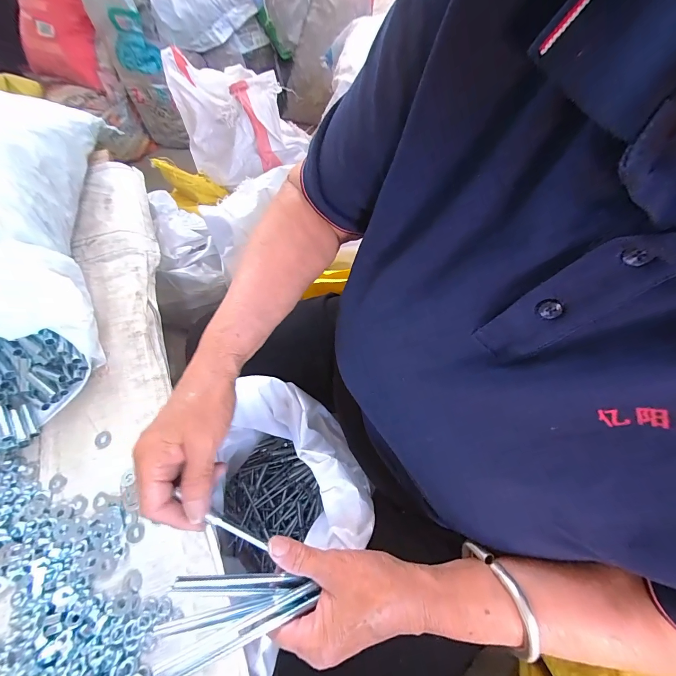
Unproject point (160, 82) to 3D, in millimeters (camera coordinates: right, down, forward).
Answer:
(-615, -889, 1093)

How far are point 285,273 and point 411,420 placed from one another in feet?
0.61

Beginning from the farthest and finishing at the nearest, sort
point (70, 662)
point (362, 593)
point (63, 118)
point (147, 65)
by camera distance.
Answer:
point (147, 65) > point (63, 118) > point (70, 662) > point (362, 593)

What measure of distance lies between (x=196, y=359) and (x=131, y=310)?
0.25 meters

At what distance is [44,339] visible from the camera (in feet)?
1.23

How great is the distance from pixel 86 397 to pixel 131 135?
1.36 metres

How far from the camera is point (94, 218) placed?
527mm

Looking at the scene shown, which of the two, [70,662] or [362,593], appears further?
[70,662]

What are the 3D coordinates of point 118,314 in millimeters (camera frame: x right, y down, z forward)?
(-311, -33, 448)

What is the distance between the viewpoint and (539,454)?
204mm

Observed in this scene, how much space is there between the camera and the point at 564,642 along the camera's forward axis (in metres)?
0.22

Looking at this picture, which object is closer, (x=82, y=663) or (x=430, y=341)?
(x=430, y=341)

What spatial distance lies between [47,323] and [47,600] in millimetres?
279

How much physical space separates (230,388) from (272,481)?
1.574ft

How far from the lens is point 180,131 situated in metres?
1.25

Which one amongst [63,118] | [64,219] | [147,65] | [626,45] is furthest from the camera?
[147,65]

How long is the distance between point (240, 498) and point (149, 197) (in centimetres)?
63.2

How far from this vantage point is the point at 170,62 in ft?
2.23

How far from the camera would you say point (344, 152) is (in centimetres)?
26.8

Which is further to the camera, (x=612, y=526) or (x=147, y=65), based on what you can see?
(x=147, y=65)

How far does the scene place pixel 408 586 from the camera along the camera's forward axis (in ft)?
0.77

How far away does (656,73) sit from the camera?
120 millimetres

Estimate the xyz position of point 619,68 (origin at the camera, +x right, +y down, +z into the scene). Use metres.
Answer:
(0.114, -0.109, 0.127)
